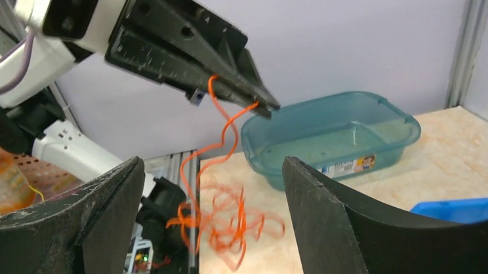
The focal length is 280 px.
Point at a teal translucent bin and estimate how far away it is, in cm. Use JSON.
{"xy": [344, 130], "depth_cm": 75.5}
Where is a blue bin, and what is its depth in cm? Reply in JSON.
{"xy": [474, 210], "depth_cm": 38.4}
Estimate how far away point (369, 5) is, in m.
0.651
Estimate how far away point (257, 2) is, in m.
0.635
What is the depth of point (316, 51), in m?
0.698
